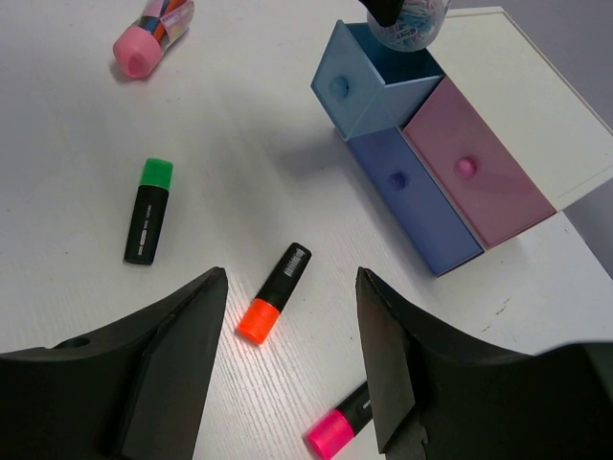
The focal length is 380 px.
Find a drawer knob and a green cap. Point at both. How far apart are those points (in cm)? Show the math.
Drawer knob: at (339, 85), depth ≈ 33.5 cm
Green cap: at (158, 170), depth ≈ 35.7 cm
Offset in the image plane ≈ 18.5 cm
Depth offset = 35.7 − 33.5 = 2.2 cm
Straight-line distance = √(offset in the image plane² + depth offset²) = √(18.5² + 2.2²) = 18.6 cm
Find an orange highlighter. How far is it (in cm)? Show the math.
Pixel: (264, 310)
Edges: (263, 285), (288, 299)
Size in the image = √((288 − 263)² + (299 − 285)²) = 29 px
True size ≈ 2.6 cm
Distance = focal length × true size / size in the image = 380 × 2.6 / 29 = 34.1 cm
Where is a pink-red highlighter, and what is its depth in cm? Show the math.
Pixel: (341, 425)
Edges: (333, 410), (356, 434)
Size in the image = √((356 − 333)² + (434 − 410)²) = 33 px
True size ≈ 2.7 cm
Distance = focal length × true size / size in the image = 380 × 2.7 / 33 = 31.1 cm
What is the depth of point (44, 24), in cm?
41.0
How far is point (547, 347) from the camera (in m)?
0.44
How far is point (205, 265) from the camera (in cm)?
34.8
